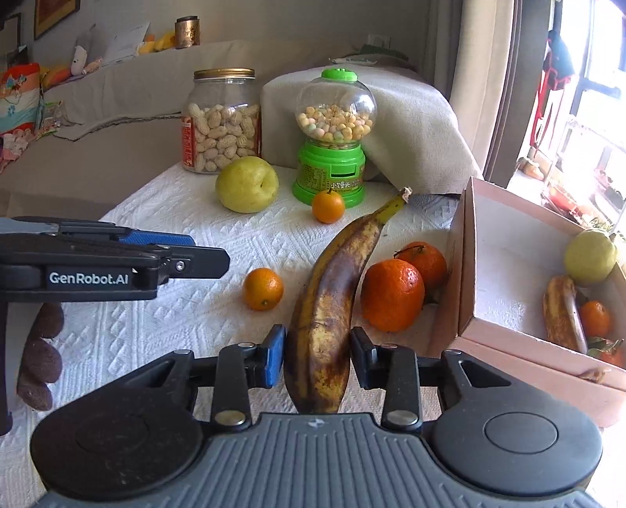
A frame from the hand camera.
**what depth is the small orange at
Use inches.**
roughly 7.8 inches

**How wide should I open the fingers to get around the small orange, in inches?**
roughly 1.2 inches

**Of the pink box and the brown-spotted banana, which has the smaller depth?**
the brown-spotted banana

